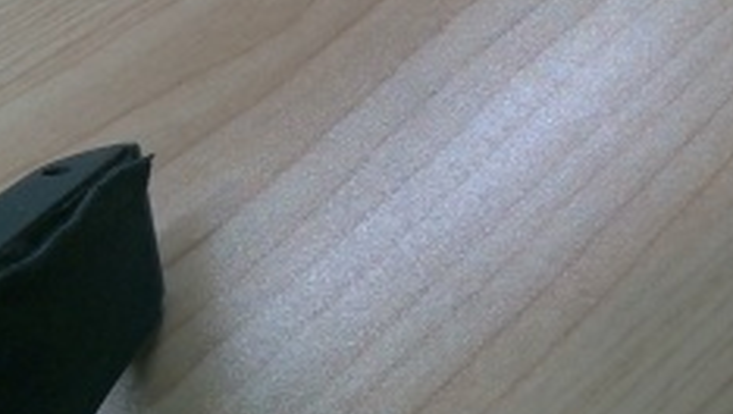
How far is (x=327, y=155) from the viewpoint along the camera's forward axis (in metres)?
0.11

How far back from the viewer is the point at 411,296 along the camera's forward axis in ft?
0.32

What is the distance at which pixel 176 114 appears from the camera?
111 mm

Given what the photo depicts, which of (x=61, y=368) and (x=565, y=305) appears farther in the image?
(x=565, y=305)

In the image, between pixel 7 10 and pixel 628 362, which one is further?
pixel 7 10

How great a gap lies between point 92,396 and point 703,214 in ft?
0.28

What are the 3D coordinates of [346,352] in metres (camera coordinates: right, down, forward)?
(-0.002, 0.020, 0.096)

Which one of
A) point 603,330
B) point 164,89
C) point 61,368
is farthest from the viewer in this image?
point 164,89

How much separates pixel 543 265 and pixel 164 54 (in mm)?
70

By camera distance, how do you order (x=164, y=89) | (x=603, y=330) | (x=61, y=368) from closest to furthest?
(x=61, y=368) → (x=603, y=330) → (x=164, y=89)

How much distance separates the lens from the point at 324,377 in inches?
3.73

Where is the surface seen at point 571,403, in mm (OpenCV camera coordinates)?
(28, 26, 90)

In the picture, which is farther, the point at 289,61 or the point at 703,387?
the point at 289,61

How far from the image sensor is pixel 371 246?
0.10 m

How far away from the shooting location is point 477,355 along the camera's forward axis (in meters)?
0.09

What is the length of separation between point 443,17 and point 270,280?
0.169 feet

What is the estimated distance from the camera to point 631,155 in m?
0.10

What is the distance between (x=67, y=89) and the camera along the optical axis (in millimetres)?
114

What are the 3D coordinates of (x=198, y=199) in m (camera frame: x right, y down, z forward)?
(-0.025, -0.001, 0.106)

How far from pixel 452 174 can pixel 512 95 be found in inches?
0.66

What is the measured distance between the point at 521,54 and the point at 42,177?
7.1 centimetres

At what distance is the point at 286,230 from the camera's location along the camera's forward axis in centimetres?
10.3
